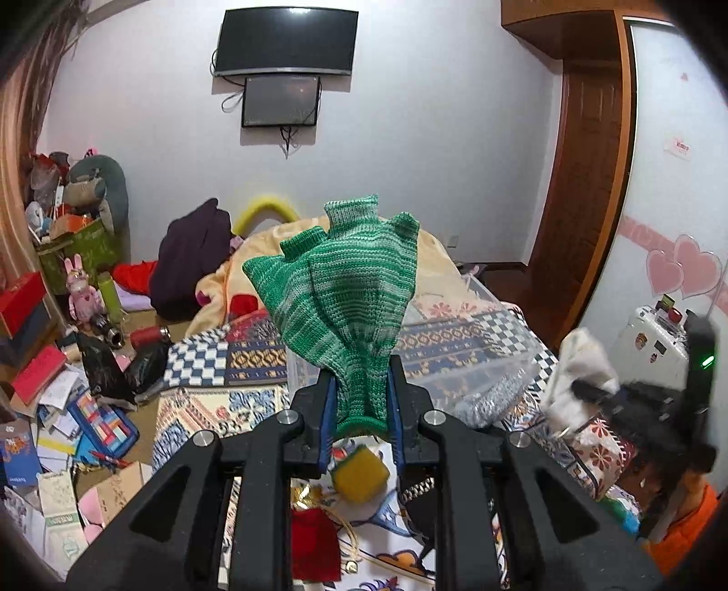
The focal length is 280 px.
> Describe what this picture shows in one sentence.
A gripper holds up a green knitted item over a table with a patterned cover in a cluttered room, with screens on the wall behind.
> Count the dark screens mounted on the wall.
Two screens
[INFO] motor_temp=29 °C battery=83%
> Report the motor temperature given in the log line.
The motor temperature is 29 °C.
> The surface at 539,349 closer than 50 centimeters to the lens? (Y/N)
Y
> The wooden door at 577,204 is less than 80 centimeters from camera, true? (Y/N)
N
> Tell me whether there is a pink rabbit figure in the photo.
Yes, there is a pink rabbit figure on the left.
